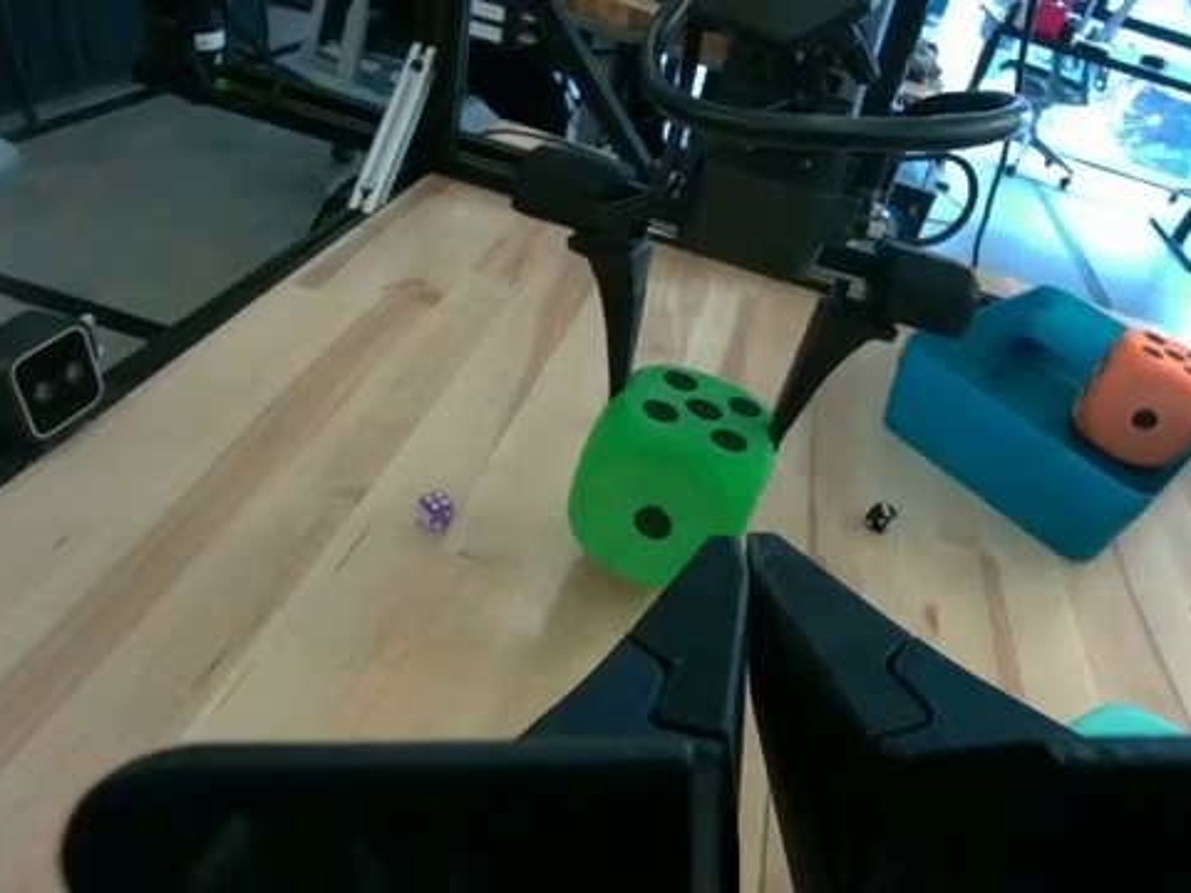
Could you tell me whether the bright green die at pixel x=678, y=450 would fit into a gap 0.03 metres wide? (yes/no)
no
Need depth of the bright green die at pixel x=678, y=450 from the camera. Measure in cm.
33.7 centimetres
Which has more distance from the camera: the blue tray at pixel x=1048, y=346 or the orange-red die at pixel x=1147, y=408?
the blue tray
